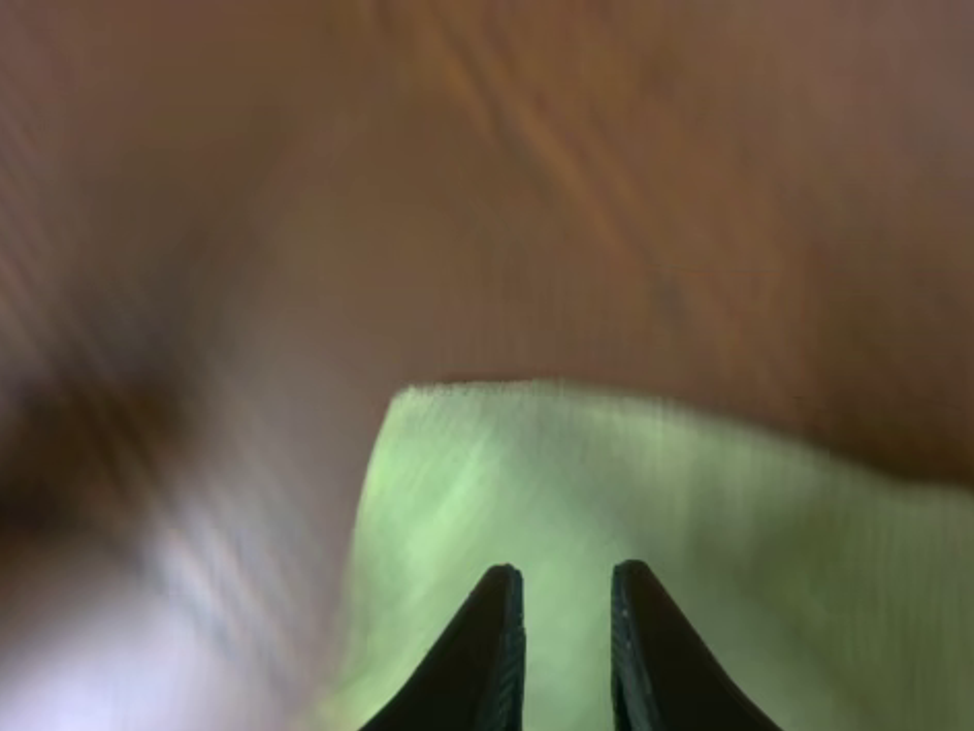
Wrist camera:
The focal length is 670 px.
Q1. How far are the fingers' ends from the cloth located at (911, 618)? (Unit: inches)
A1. ~8 inches.

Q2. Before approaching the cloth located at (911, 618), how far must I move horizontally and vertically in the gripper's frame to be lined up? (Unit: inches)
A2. Right: 5 inches and down: 4 inches.

